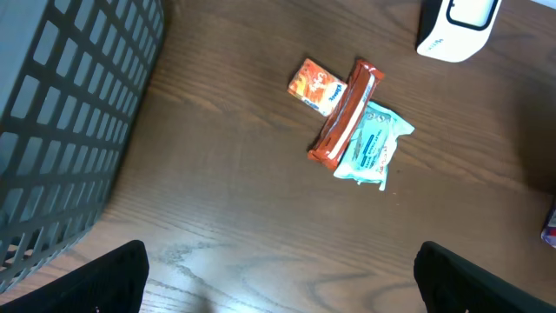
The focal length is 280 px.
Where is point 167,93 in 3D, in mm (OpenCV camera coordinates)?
(-166, -93, 414)

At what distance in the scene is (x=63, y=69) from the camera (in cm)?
19.5

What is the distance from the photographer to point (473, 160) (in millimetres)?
474

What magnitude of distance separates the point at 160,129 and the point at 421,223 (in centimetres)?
43.1

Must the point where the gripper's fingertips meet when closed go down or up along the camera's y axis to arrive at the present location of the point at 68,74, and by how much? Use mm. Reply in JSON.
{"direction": "up", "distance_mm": 93}

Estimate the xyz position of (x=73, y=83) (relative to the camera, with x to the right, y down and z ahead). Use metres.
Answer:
(-0.156, -0.055, 0.211)

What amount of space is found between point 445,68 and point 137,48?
1.556ft

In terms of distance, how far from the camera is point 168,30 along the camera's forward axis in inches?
16.59

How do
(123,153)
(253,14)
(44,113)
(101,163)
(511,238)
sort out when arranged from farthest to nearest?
(511,238)
(253,14)
(123,153)
(101,163)
(44,113)

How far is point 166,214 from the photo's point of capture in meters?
0.403

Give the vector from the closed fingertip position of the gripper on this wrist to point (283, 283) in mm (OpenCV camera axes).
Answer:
(6, 154, 323)

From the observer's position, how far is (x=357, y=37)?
0.462 metres

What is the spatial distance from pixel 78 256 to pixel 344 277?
38.2 cm

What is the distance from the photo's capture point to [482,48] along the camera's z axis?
493 mm

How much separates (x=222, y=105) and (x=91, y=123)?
192mm

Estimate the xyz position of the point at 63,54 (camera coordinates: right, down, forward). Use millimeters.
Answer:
(-148, -70, 191)

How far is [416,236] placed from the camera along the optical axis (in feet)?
1.478

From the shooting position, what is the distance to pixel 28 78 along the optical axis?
0.165m

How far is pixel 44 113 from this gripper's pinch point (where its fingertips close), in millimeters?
194

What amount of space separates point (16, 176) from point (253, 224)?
0.937ft

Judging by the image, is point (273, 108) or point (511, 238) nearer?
point (273, 108)

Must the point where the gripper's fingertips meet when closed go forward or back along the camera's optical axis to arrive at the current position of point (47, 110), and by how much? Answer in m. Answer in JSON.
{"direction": "forward", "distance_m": 0.096}

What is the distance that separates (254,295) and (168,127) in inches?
10.83

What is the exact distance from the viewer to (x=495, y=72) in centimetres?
49.3

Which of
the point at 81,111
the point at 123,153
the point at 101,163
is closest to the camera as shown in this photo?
the point at 81,111

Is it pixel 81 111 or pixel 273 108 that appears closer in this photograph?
pixel 81 111

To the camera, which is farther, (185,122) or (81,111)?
(185,122)
